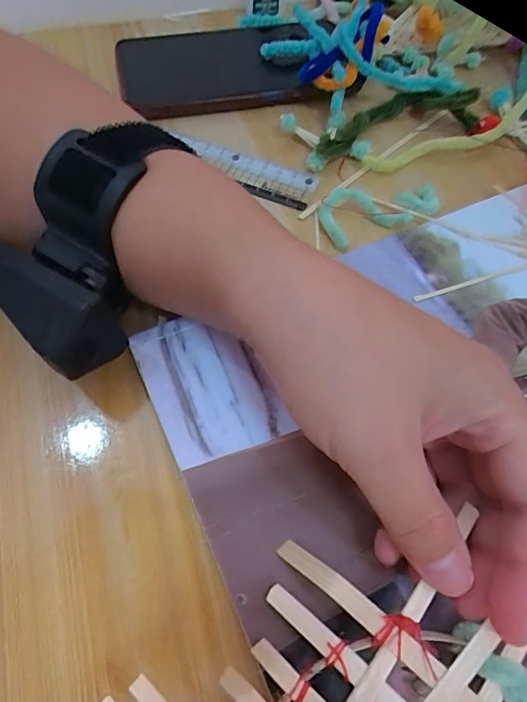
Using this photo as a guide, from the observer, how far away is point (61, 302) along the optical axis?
0.525ft

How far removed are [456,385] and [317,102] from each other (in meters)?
0.248

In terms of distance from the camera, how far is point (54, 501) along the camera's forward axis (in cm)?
17.2

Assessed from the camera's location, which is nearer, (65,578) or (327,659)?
(327,659)

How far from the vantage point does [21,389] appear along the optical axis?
0.624 ft

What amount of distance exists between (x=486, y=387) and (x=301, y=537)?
9.2 centimetres

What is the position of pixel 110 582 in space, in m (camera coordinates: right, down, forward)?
(-0.059, 0.089, 0.161)

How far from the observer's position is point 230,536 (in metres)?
0.167

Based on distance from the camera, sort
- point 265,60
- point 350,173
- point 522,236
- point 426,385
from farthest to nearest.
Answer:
1. point 265,60
2. point 350,173
3. point 522,236
4. point 426,385

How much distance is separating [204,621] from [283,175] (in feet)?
0.777

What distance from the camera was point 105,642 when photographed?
0.502ft

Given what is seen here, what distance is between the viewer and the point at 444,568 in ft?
0.438

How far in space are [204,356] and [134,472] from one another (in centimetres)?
5.9

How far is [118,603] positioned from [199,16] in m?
0.416

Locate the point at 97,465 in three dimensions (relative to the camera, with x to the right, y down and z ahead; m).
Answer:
(-0.071, 0.049, 0.179)

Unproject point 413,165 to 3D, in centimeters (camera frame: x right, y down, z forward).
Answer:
(9.8, -12.1, 27.2)

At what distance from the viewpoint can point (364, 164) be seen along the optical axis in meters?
0.265

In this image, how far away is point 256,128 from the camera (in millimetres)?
294

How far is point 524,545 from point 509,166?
9.96 inches

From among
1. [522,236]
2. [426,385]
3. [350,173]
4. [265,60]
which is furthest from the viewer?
[265,60]

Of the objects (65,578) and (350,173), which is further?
(350,173)

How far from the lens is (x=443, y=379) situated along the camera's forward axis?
0.127 m
